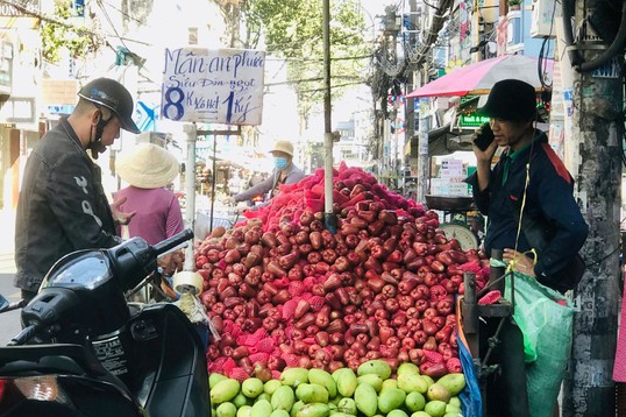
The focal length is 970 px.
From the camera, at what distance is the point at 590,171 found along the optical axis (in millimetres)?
5917

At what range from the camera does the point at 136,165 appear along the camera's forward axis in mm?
7479

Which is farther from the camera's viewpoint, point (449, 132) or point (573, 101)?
point (449, 132)

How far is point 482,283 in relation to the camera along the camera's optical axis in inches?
211

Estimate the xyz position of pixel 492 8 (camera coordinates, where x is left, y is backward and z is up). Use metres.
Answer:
(-5.57, -30.27, 6.19)

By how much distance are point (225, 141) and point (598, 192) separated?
59.1m

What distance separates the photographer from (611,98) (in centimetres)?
591

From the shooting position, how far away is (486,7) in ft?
96.9

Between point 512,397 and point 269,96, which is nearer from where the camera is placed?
point 512,397

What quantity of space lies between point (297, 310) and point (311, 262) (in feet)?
1.20

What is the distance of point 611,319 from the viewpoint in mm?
5984

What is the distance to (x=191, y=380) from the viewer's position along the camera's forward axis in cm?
307

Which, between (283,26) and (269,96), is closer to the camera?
(283,26)

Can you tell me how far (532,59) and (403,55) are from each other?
25938mm

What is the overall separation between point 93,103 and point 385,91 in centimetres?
4238

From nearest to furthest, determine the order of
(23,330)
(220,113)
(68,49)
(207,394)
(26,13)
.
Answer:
(23,330) < (207,394) < (220,113) < (26,13) < (68,49)

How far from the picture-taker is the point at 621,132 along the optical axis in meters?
5.99

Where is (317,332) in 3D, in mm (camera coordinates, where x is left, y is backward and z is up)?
(-21, -5142, -656)

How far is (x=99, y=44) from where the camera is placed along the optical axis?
36.0 meters

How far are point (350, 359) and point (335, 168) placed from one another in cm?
204

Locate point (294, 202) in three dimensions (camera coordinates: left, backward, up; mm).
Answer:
(117, -6292, 41)

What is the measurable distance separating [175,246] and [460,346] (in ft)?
7.35

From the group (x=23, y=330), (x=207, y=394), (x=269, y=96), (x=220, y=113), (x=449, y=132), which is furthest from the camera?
(x=269, y=96)
